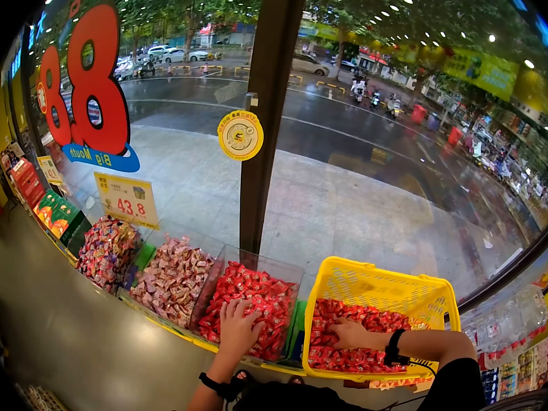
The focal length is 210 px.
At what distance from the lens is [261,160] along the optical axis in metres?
0.495

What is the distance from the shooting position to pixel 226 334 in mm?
405

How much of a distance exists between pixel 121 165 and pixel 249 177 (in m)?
0.600

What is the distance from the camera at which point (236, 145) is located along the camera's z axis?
14.03 inches

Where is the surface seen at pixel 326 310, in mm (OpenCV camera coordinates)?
(166, 340, 603)

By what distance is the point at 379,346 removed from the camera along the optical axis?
379 millimetres

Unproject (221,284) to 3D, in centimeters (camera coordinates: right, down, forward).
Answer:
(-16.9, 24.8, 61.6)

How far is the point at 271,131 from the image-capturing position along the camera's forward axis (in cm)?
44.7

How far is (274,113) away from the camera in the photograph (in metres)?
0.416

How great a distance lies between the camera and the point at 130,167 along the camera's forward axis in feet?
2.202

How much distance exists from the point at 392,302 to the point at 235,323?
0.528 metres

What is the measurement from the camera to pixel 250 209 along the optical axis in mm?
605

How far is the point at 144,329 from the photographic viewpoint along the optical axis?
4.283 feet

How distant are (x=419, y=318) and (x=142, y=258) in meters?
1.058

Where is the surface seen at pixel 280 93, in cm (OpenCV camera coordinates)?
(1.0, -23.0, 38.7)
